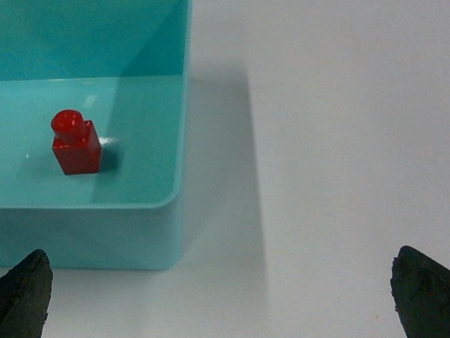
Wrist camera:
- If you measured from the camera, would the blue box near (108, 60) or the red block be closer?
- Closer: the red block
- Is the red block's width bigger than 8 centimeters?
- no
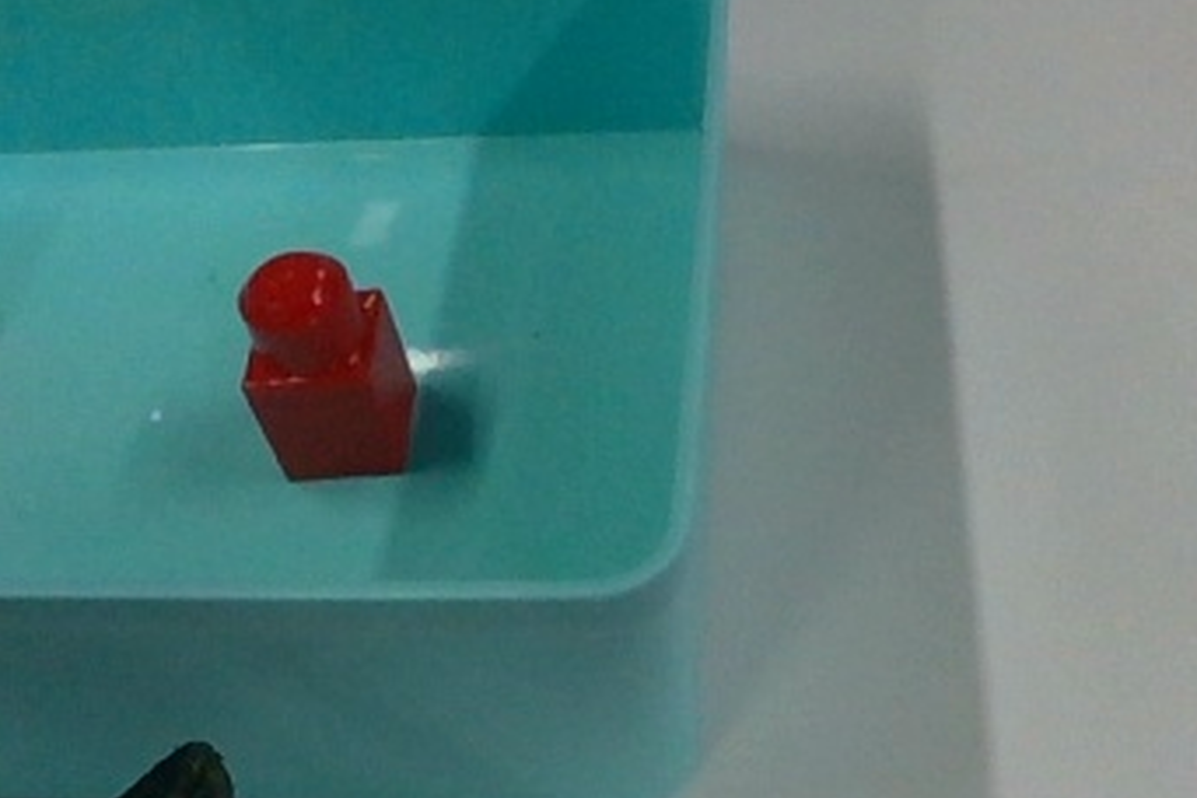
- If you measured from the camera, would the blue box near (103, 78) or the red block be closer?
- Closer: the red block
